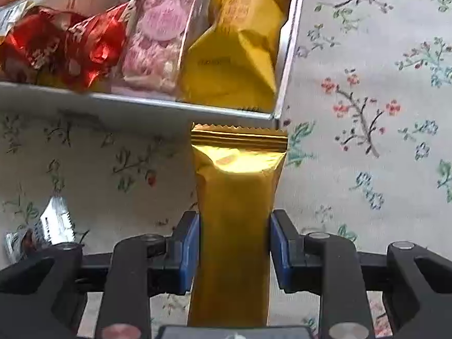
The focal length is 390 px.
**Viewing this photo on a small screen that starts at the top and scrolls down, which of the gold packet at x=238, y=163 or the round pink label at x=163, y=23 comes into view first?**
the round pink label

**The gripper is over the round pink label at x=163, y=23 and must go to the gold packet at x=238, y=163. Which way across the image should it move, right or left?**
right

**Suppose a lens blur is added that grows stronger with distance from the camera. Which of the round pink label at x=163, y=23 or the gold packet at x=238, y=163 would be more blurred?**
the round pink label

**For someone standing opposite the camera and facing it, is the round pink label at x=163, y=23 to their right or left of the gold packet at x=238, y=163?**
right

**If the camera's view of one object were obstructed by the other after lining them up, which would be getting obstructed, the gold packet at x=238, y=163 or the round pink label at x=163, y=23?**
the round pink label

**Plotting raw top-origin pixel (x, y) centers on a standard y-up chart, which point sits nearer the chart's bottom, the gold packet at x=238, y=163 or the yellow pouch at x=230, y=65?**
the yellow pouch

